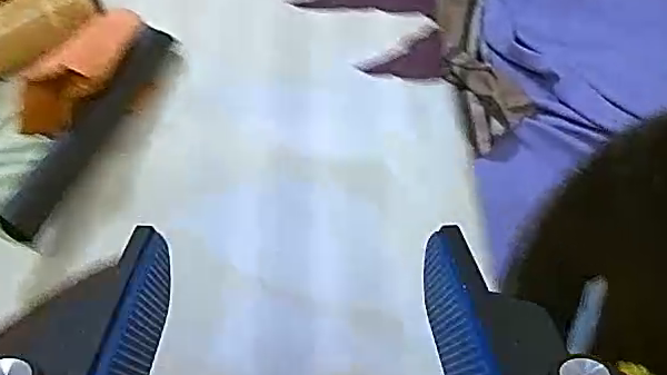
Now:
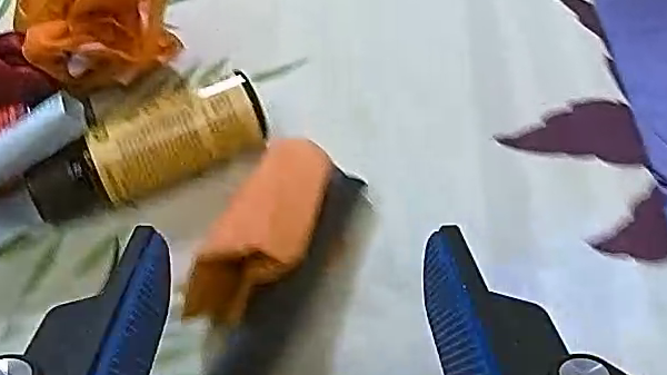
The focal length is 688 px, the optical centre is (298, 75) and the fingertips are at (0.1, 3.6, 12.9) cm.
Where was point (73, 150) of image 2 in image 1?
out of view
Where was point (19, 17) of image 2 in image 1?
out of view
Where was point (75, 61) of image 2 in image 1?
out of view
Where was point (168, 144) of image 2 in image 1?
[26, 25]
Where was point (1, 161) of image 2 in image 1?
out of view
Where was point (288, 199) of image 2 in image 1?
[100, 42]
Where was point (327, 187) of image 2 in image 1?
[137, 36]
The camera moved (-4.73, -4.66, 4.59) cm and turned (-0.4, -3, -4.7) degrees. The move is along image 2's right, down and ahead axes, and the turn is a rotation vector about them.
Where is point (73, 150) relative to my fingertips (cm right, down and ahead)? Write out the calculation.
Same point in image 1: out of view, so can't triangulate
Depth by eye ≈ 18.5 cm
Right of the camera ≈ -6.3 cm
Down from the camera ≈ 2.1 cm
From the fingertips = (right, down, depth) - fingertips = (-6.3, 2.1, 18.5) - (0.1, 3.6, 12.9) = (-6.4, -1.5, 5.6) cm
If I closed now, would that point be between the fingertips? no
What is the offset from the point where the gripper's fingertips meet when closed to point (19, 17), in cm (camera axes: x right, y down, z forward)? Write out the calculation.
Same point in image 1: out of view, so can't triangulate
Depth by eye ≈ 23.0 cm
Right of the camera ≈ -9.9 cm
Down from the camera ≈ -2.1 cm
From the fingertips = (right, down, depth) - fingertips = (-9.9, -2.1, 23.0) - (0.1, 3.6, 12.9) = (-10.0, -5.7, 10.1) cm
If I closed now, would that point be between the fingertips? no
